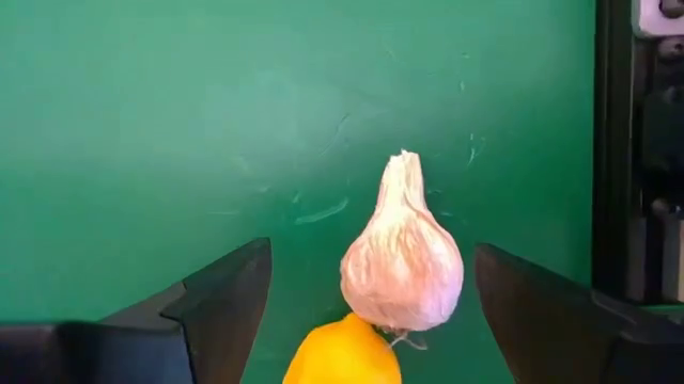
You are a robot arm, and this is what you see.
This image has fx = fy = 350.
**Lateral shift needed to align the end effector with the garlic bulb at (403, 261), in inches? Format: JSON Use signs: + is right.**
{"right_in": 0.4}

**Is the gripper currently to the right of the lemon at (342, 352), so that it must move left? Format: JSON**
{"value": true}

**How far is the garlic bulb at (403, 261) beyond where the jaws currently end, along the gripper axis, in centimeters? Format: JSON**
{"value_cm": 1.1}

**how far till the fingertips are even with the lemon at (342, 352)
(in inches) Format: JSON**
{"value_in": 0.3}

